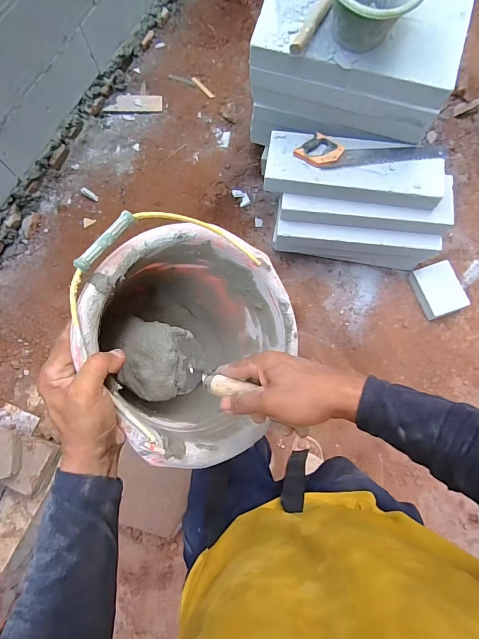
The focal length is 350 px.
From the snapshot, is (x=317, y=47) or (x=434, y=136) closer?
(x=317, y=47)

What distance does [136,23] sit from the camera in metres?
1.63

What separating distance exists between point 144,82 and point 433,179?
1359 millimetres

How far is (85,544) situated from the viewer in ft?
1.07

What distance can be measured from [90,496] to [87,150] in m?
1.61

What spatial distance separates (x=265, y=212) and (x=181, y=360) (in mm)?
1259

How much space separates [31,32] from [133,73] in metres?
0.51

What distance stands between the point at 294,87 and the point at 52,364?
1196mm

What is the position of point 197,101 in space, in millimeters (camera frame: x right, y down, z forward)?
(-194, -1007, 1640)

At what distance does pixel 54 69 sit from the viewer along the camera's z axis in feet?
4.49

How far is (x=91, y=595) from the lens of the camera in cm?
31.8

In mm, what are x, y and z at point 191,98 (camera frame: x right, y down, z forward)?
(-221, -1018, 1638)

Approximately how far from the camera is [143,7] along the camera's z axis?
1.63 m

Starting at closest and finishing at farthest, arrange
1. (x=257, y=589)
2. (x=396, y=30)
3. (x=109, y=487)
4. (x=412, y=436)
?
(x=257, y=589), (x=412, y=436), (x=109, y=487), (x=396, y=30)

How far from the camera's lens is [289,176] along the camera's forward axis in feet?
4.01

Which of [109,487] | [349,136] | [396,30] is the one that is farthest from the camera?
[349,136]

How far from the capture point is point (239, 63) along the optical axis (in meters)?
1.66

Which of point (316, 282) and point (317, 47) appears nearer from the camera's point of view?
point (317, 47)

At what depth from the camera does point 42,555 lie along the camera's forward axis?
1.033 ft

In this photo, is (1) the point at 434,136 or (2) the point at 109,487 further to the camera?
(1) the point at 434,136

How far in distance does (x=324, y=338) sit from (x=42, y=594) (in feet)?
4.22

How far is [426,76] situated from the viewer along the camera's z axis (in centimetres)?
99.3

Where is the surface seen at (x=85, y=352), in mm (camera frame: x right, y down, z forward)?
(-152, 32, 349)
